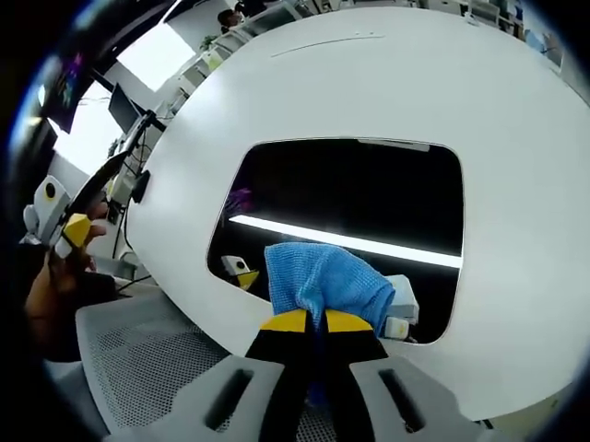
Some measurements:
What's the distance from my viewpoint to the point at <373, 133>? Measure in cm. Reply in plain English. Relative to the camera, the point at <373, 133> sits at a depth of 16.6 centimetres.
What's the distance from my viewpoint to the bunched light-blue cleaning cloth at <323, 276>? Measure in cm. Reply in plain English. Relative to the camera, the bunched light-blue cleaning cloth at <323, 276> sits at a depth of 11.1 centimetres.
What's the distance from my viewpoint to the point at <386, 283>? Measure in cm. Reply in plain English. Relative to the camera, the point at <386, 283> sits at a depth of 10.6 centimetres.
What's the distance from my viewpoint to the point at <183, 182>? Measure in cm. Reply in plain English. Relative to the camera, the point at <183, 182> sits at a depth of 28.3 centimetres.
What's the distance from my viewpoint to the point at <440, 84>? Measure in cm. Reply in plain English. Relative to the camera, the point at <440, 84> sits at a depth of 15.5 centimetres.
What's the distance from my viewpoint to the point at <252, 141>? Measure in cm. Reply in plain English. Relative to the camera, the point at <252, 141> sits at a depth of 23.5 centimetres.
